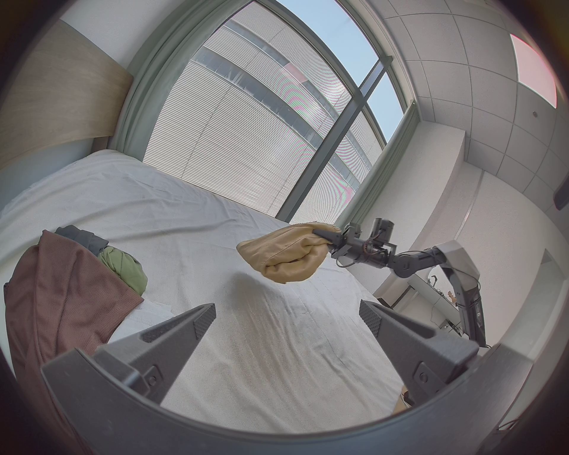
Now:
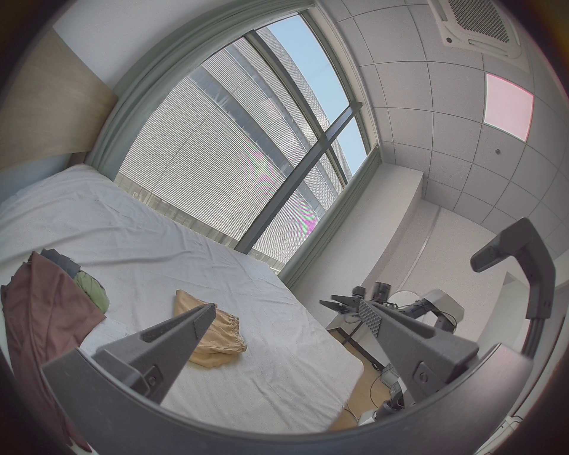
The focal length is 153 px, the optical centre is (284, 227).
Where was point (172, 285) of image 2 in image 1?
[222, 254]
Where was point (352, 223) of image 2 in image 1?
[395, 186]
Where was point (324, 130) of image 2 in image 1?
[357, 86]
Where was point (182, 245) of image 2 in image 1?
[226, 214]
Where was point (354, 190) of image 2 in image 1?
[393, 153]
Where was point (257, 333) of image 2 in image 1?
[318, 302]
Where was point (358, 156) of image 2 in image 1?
[395, 113]
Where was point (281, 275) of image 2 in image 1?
hidden
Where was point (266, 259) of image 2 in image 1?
hidden
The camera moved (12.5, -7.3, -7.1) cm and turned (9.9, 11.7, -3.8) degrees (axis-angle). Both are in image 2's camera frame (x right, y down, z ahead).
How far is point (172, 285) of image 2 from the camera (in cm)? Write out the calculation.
In image 1: (222, 254)
Lens distortion: too large to triangulate
Estimated depth ≈ 51.3 cm
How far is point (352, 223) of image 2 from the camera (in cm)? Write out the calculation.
In image 1: (395, 186)
Lens distortion: too large to triangulate
Estimated depth ≈ 229.6 cm
